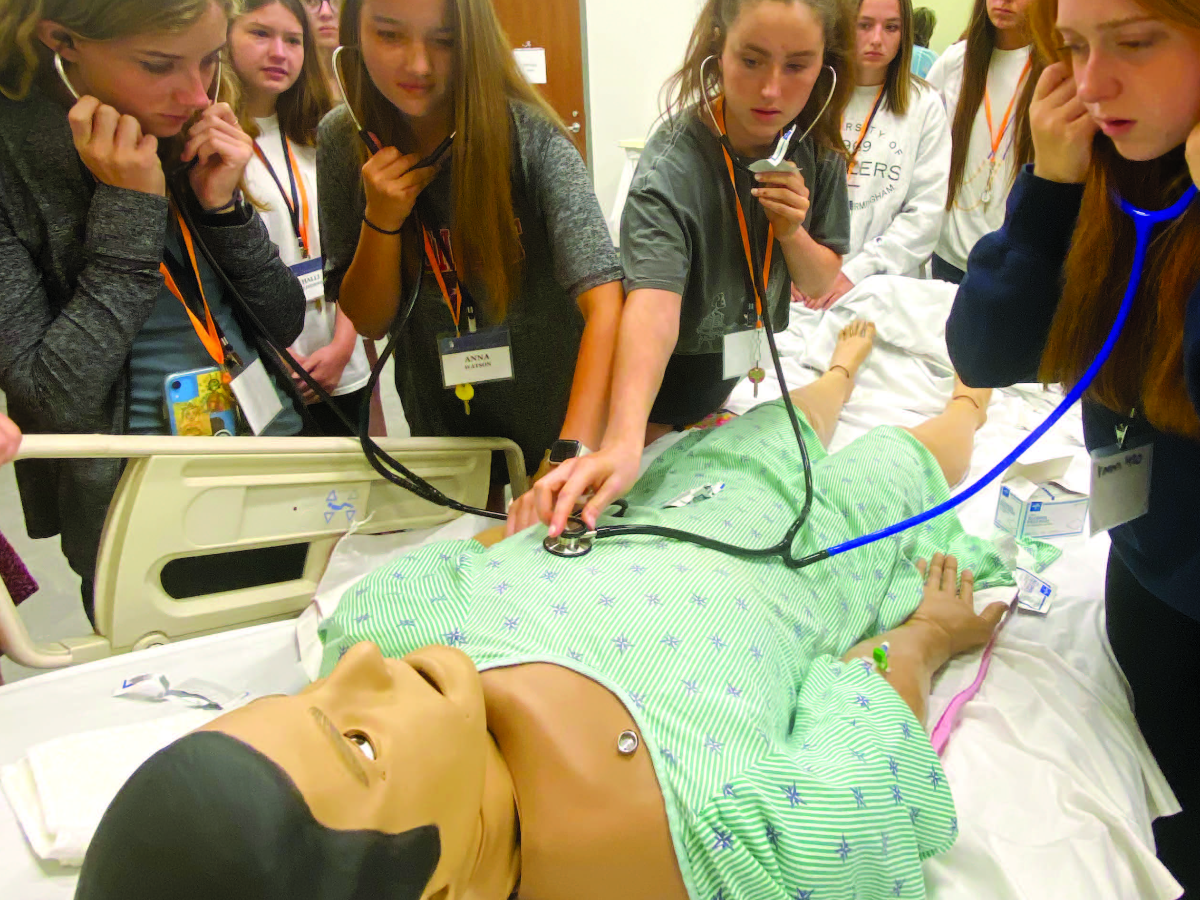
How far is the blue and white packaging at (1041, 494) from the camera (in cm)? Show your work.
Endpoints: (998, 499), (1088, 499)
Actual span ≈ 17.4 cm
Span in pixels = 1088 - 998 = 90 px
Focal length ≈ 800 px
Distance from the camera = focal length * actual span / span in pixels = 800 * 17.4 / 90 = 154.7 cm
